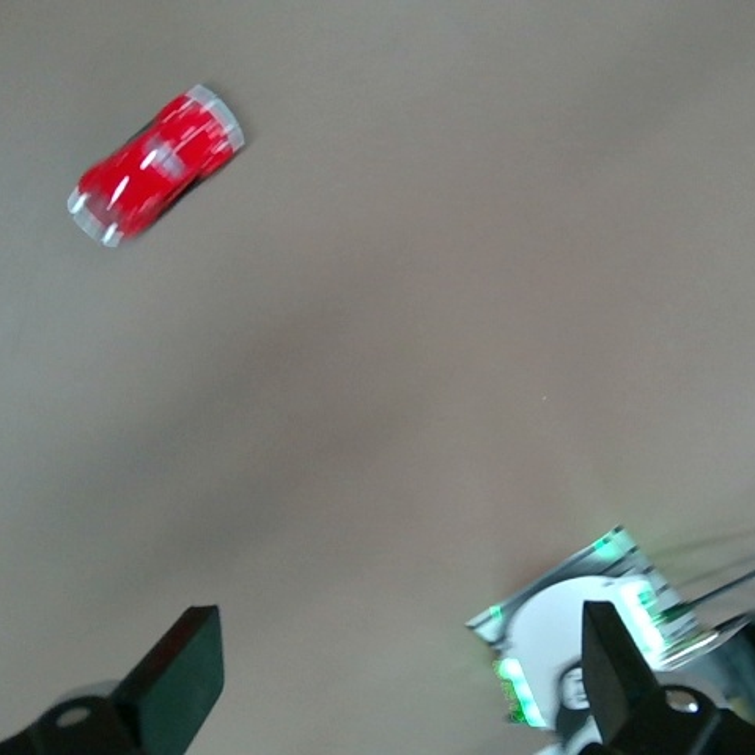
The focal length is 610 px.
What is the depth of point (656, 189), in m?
0.473
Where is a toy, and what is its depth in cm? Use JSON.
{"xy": [158, 165], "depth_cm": 38.1}
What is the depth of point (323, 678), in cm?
65.0
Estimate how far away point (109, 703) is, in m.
0.107
